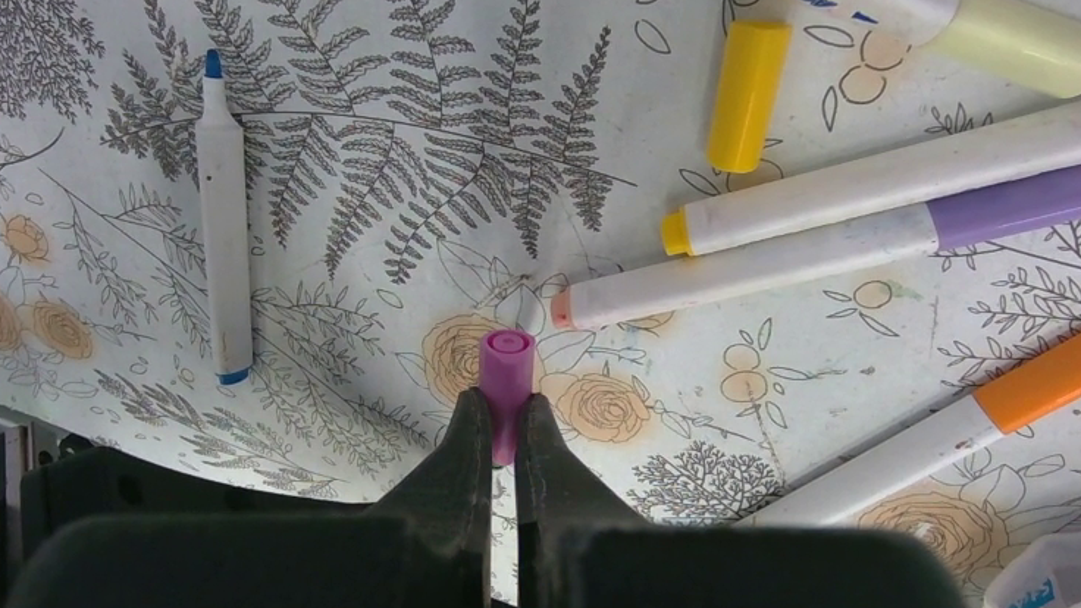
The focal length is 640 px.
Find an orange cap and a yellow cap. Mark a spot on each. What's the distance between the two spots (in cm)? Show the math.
Orange cap: pixel (1080, 364), depth ≈ 14.8 cm
Yellow cap: pixel (755, 52), depth ≈ 13.2 cm
Offset across the image ≈ 10.6 cm
Depth offset = 14.8 − 13.2 = 1.6 cm
Total distance = √(offset across the image² + depth offset²) = √(10.6² + 1.6²) = 10.7 cm
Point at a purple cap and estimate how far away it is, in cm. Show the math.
Location: (1053, 198)
Edges: (1015, 181), (1027, 231)
Apparent size = √((1027 − 1015)² + (231 − 181)²) = 51 px
Actual size ≈ 1.1 cm
Depth = focal length × actual size ÷ apparent size = 640 × 1.1 ÷ 51 = 13.8 cm
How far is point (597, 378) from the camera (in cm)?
19.5
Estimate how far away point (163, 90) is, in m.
0.182
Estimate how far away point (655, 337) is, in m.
0.182
